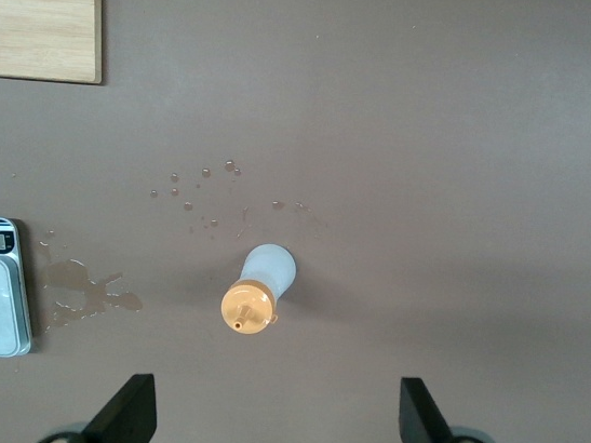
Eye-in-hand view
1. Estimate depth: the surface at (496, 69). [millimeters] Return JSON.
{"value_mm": 514}
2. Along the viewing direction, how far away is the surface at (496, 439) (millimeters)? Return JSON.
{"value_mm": 594}
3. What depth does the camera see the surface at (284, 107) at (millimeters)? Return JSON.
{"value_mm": 544}
